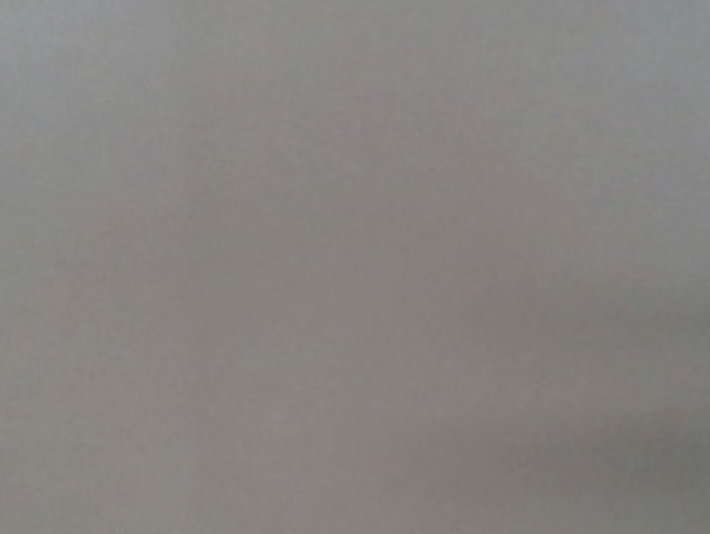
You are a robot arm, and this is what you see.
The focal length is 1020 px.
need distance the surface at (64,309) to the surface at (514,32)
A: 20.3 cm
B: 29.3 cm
B
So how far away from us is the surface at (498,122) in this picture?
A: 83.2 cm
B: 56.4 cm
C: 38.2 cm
B
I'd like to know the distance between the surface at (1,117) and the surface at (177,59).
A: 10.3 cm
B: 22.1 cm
A
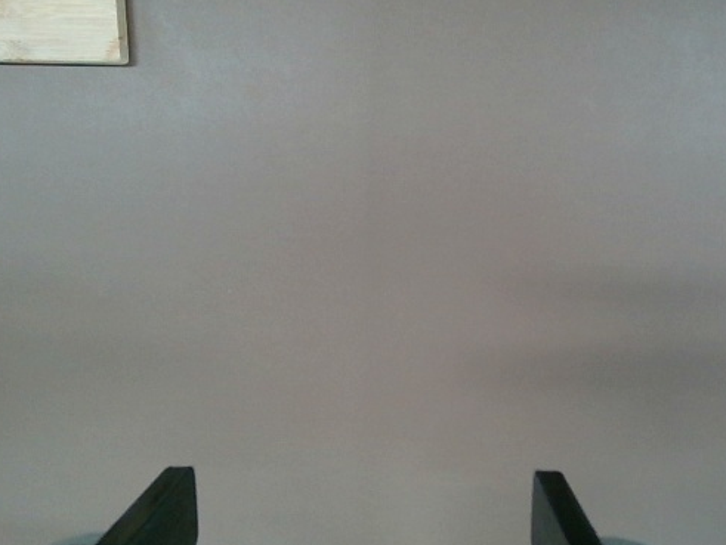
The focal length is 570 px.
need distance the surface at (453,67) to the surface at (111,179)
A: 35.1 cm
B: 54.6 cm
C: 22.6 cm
A
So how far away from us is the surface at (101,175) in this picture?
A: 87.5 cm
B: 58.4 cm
B
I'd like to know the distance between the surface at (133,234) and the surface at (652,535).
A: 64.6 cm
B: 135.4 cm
A
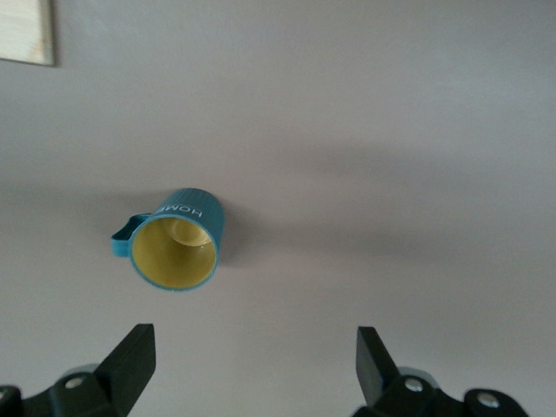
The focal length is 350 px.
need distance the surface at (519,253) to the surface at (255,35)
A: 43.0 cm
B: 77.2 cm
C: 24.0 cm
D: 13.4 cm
A
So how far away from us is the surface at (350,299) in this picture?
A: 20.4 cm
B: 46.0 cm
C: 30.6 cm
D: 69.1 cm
B
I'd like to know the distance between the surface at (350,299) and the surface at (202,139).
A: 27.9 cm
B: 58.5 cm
A
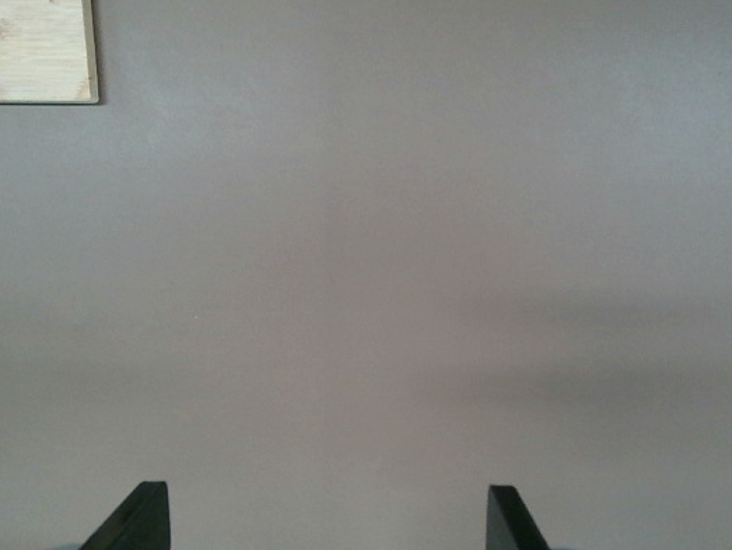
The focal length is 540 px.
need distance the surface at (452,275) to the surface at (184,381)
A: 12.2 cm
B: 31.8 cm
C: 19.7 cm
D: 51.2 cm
B
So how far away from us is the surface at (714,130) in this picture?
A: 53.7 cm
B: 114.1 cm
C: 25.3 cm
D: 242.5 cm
A
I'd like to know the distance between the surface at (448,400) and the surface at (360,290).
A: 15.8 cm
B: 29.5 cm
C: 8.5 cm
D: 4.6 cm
A
